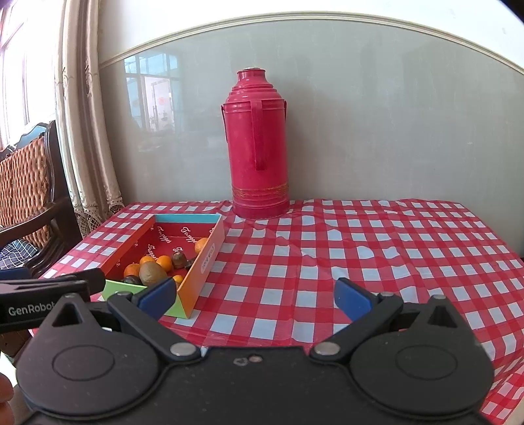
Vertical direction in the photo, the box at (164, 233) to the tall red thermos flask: up.
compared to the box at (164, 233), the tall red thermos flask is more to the right in this shot.
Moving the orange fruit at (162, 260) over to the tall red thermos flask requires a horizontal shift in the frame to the right.
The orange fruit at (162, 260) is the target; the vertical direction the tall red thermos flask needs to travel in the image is down.
